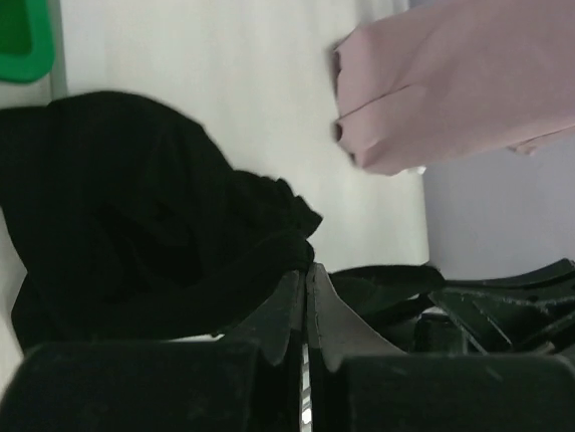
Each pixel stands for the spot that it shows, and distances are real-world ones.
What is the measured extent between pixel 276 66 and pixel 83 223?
30.7 cm

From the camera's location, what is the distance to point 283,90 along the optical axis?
18.53 inches

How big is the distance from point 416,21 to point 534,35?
0.541 feet

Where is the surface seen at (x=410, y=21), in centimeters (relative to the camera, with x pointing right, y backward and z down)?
(19.0, -59.2, -29.9)

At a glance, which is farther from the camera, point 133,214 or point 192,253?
point 192,253

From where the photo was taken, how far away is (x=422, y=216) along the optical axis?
81.6cm

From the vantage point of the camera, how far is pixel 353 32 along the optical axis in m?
0.609

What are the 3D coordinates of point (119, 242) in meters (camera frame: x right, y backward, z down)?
(-0.113, -0.267, 0.018)

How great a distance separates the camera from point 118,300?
261mm

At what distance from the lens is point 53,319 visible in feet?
0.763

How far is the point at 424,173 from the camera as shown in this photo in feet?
2.840

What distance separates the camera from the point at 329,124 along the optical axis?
54.7 centimetres

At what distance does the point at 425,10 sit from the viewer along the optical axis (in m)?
0.580

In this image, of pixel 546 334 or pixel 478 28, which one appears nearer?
pixel 546 334

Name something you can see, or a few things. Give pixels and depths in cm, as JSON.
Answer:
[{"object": "black cloth", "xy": [127, 226], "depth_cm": 26.8}]

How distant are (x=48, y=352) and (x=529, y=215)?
86.6 cm

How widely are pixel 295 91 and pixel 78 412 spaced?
48.9 cm

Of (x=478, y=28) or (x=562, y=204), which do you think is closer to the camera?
(x=478, y=28)
